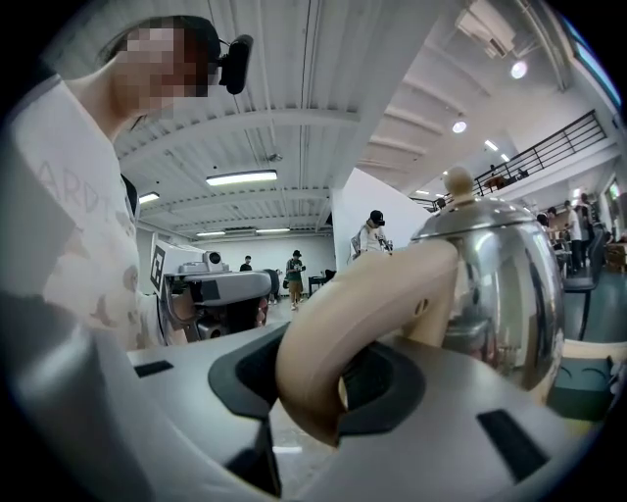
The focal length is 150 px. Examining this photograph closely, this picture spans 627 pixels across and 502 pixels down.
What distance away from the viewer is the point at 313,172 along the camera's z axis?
8.367ft

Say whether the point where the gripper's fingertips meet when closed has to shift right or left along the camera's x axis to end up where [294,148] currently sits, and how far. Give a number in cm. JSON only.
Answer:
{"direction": "left", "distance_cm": 32.3}

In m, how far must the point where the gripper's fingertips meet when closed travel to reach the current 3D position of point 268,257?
5.296

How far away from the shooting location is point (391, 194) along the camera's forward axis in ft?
11.214

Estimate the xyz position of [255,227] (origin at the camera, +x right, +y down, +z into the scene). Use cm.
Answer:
(-213.4, -80.5, 489.4)

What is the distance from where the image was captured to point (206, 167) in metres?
1.945

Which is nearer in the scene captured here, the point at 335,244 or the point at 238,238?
the point at 335,244

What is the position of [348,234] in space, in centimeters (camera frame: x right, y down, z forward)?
(62.2, -32.1, 286.7)

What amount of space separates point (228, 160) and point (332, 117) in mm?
1681

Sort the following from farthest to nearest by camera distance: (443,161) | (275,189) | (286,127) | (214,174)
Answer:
1. (443,161)
2. (275,189)
3. (214,174)
4. (286,127)

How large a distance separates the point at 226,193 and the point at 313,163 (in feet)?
6.779

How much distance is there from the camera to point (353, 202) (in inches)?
118.19

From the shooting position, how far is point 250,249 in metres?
5.094

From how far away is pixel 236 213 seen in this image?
156.34 inches

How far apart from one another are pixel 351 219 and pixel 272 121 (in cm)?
216.9

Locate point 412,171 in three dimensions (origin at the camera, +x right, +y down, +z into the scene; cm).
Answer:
(472.2, -393.1, 601.0)

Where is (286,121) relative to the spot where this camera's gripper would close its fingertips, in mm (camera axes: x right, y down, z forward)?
(-328, -1500, 1214)

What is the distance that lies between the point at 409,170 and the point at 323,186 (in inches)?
235.92

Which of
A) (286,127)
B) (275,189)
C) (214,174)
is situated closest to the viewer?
(286,127)

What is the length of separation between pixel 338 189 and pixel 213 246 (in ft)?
16.151

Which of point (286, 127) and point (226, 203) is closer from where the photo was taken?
point (286, 127)

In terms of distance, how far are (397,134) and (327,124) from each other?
4.845 metres

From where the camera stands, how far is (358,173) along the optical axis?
3.252 m

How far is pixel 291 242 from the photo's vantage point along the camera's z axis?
17.305 ft

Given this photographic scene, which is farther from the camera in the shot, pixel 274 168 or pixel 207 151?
pixel 274 168

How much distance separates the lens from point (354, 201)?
9.898 ft
